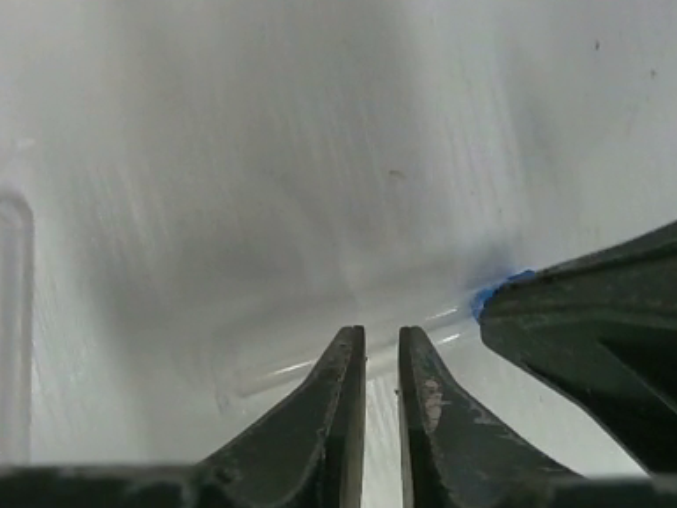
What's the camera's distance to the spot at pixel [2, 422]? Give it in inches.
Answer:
Approx. 5.7 in
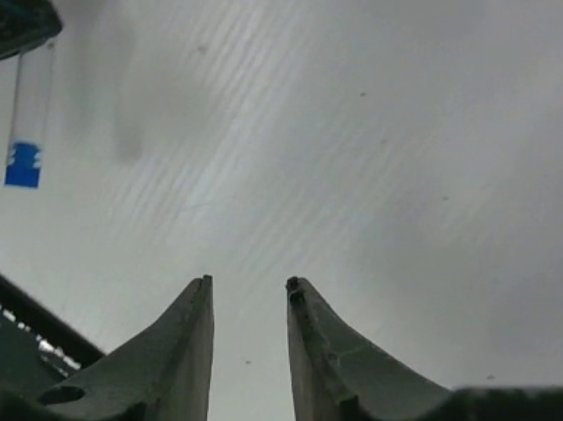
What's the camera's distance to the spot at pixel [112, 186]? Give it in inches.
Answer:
Approx. 10.0 in
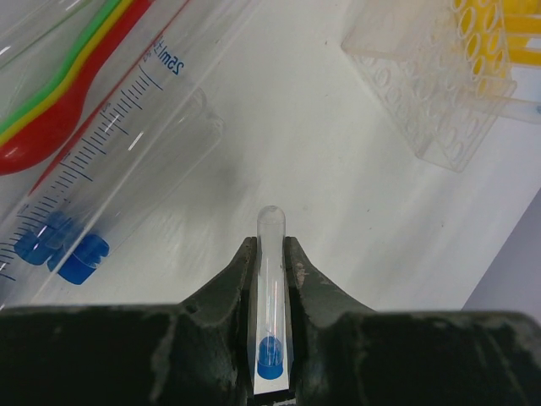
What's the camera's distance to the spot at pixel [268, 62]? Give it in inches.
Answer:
Approx. 5.6 in
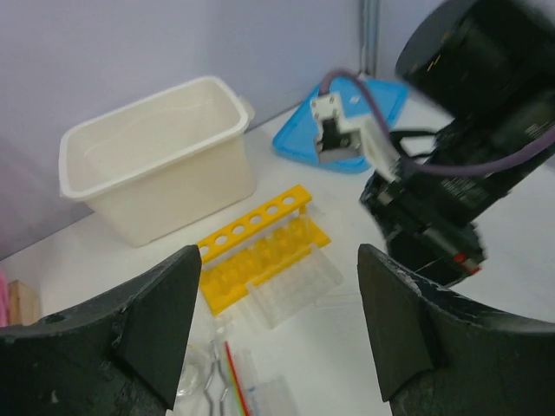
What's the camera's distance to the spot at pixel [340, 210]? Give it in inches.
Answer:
Approx. 25.5 in
